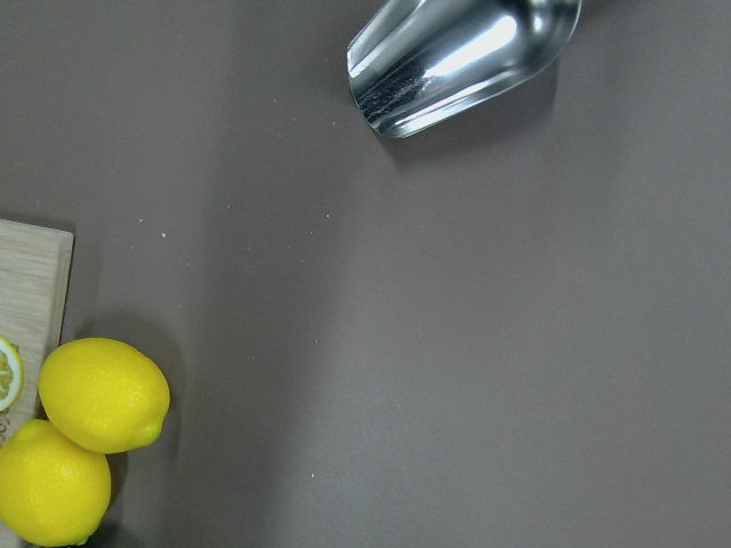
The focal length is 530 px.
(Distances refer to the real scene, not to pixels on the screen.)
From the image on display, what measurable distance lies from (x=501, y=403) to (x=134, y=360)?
0.238 metres

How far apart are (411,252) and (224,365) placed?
15.2cm

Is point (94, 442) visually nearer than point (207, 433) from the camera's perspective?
Yes

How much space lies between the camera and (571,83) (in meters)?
0.341

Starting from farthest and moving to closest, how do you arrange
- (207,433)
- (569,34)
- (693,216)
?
(207,433), (693,216), (569,34)

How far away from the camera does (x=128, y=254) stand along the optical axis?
37.4 cm

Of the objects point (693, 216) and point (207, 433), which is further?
point (207, 433)

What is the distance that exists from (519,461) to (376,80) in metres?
0.266

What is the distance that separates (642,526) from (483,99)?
292mm

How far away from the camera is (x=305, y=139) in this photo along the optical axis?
360mm

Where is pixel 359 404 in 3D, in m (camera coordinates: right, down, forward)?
(-0.005, 0.091, 0.361)

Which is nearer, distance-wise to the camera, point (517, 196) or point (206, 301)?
point (517, 196)

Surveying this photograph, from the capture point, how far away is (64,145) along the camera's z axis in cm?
37.7

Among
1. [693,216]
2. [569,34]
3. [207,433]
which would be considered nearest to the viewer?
[569,34]

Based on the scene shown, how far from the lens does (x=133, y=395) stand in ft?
1.045

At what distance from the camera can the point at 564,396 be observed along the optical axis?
347 millimetres

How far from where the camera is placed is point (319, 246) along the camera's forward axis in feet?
1.184

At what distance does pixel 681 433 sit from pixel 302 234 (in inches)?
11.04

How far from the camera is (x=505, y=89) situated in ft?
1.015

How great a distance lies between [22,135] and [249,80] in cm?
17.2

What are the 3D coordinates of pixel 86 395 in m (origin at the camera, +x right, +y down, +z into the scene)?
(-0.166, 0.073, 0.312)

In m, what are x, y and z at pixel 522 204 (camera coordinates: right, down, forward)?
(0.102, -0.044, 0.347)

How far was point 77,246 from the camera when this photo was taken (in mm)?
376
